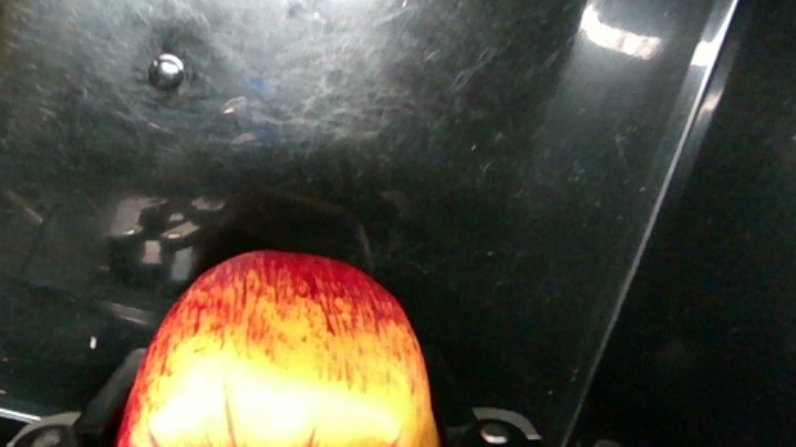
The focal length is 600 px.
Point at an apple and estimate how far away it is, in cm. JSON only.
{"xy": [274, 380], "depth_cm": 9.8}
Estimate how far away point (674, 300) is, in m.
0.163
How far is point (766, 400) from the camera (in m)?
0.133
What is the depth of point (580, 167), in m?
0.173
